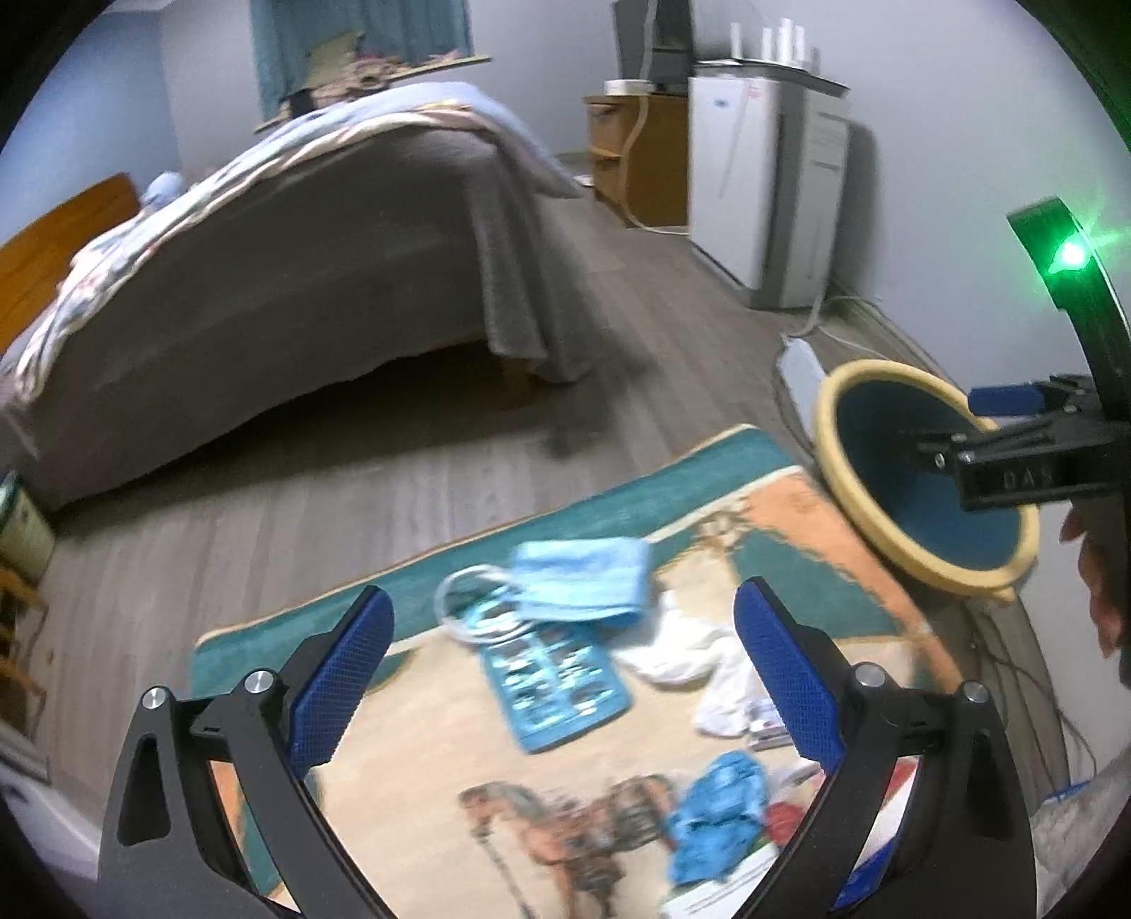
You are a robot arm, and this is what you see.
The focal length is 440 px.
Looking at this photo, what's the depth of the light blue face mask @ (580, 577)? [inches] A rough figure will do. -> 9
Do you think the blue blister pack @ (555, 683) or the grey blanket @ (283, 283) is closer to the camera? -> blue blister pack
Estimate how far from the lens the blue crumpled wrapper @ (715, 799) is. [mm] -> 155
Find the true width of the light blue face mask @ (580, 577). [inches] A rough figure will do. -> 2
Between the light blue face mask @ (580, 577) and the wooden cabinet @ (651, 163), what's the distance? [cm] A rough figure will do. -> 144
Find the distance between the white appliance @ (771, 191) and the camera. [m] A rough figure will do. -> 0.71
